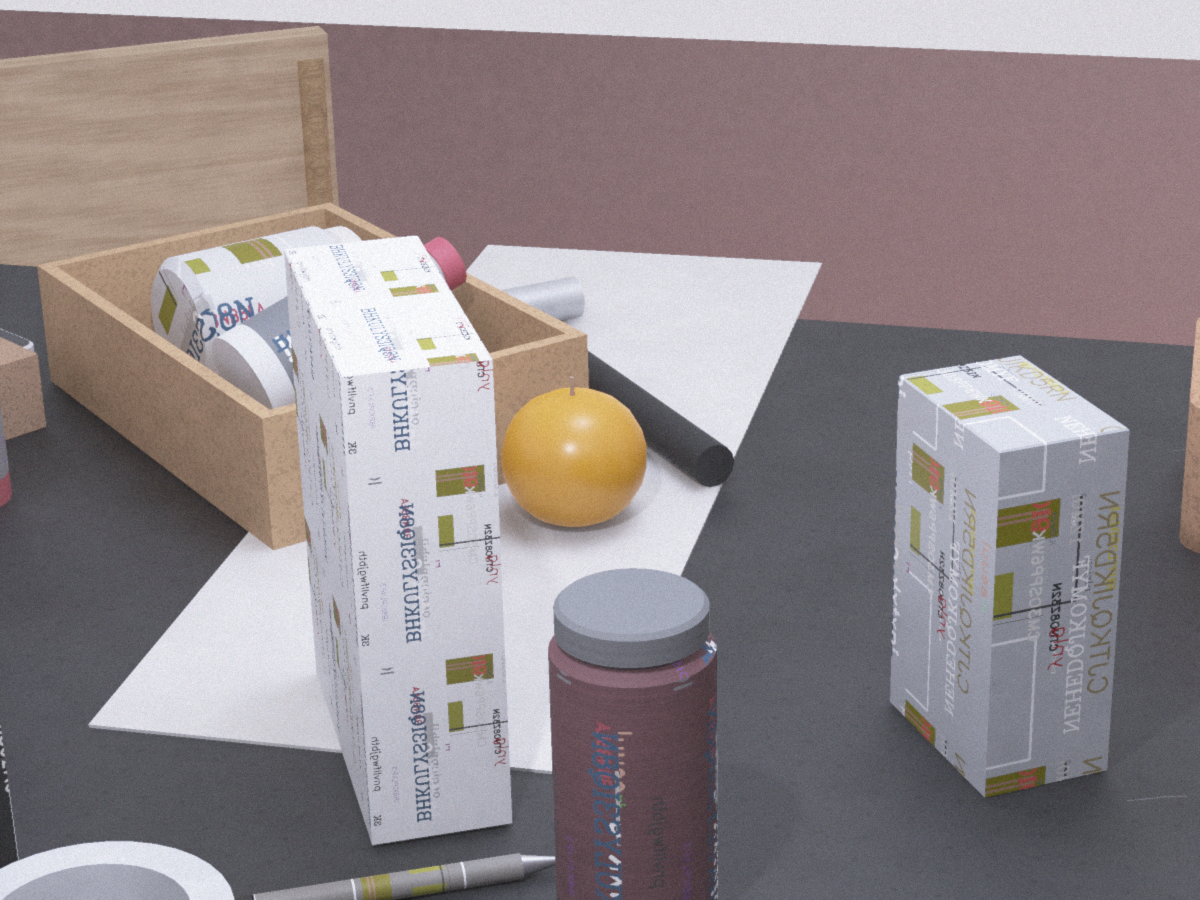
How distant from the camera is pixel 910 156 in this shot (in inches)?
199.45

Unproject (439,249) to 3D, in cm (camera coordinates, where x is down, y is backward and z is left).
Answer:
(-11.2, -140.5, 9.0)

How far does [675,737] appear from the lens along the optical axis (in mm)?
942

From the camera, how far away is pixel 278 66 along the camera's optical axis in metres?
2.630

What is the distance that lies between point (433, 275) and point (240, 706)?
23.5 centimetres

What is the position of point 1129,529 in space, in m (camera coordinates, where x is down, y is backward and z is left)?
(0.042, -1.322, -0.278)

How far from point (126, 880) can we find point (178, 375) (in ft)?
1.509

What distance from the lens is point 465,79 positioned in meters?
5.690

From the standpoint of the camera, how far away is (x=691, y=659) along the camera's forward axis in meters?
0.941

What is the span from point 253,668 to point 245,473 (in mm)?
157

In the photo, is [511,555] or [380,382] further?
[511,555]

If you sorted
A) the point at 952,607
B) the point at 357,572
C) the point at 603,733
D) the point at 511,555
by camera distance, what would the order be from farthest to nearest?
the point at 511,555
the point at 952,607
the point at 357,572
the point at 603,733

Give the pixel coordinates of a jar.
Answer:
(634, 738)

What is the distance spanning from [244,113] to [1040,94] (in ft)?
10.351

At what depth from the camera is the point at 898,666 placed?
3.746 ft

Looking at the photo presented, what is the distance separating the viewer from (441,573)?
1.011m

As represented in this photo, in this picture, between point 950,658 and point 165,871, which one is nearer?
point 165,871

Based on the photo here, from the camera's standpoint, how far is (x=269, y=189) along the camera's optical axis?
8.781 feet
